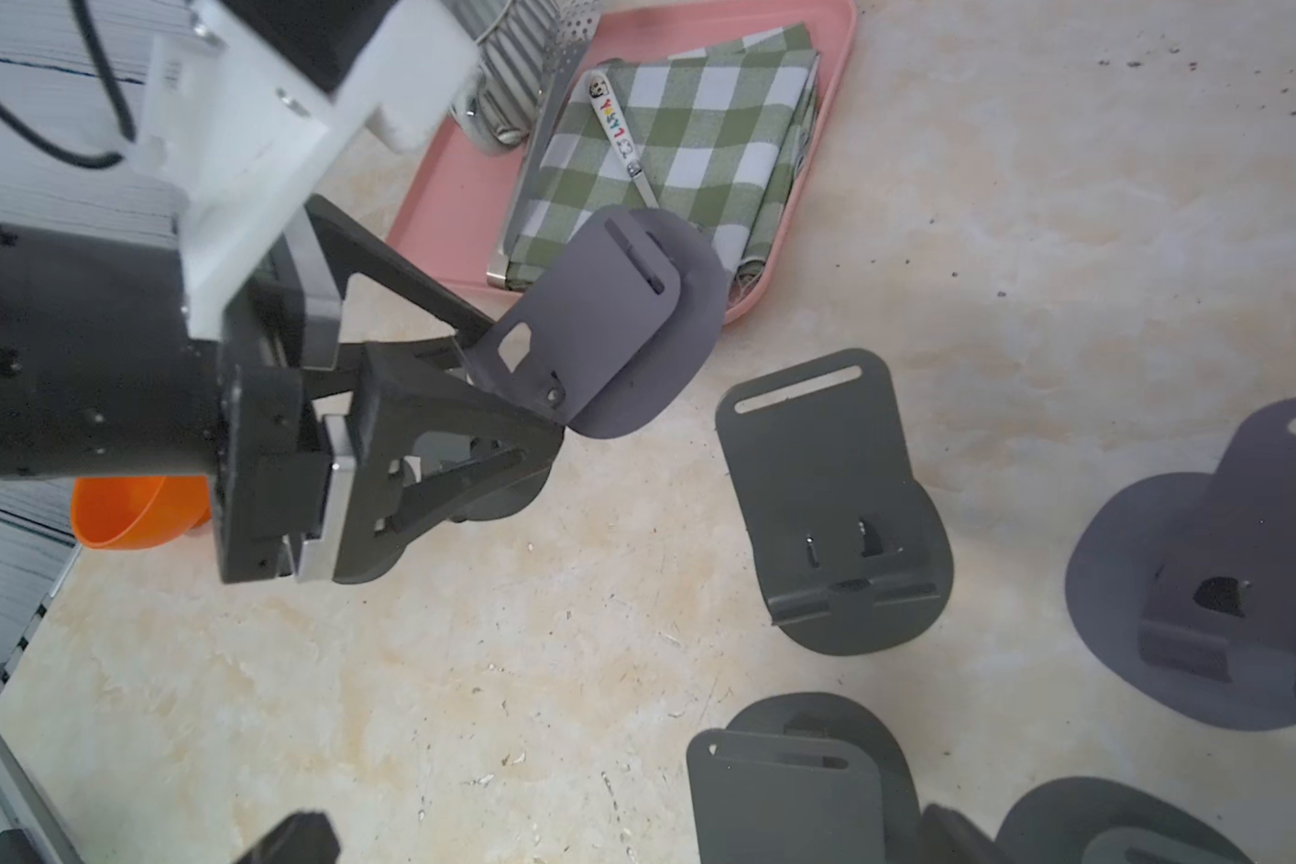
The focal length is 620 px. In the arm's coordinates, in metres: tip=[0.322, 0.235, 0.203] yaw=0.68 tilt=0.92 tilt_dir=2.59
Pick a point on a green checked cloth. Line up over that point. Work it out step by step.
Green checked cloth: at (720, 105)
Spot straight below the gripper: (773, 786)
Error right in the picture: about -0.016 m
Error up in the picture: about 0.345 m
Picture right, in the arm's axes = (cos(yaw), sin(yaw)) = (cos(0.68), sin(0.68)) = (0.778, 0.629)
Picture up, in the arm's axes = (-sin(yaw), cos(yaw)) = (-0.629, 0.778)
Move = error right * picture right + error up * picture up = -0.016 * (0.778, 0.629) + 0.345 * (-0.629, 0.778) = (-0.229, 0.258) m
Target = tip + move = (0.322, 0.235) + (-0.229, 0.258) = (0.093, 0.493) m
Length of the move = sqrt((-0.229)^2 + 0.258^2) = 0.345 m
Lined up before the move (within 0.02 m)? 0.345 >= 0.02, so no
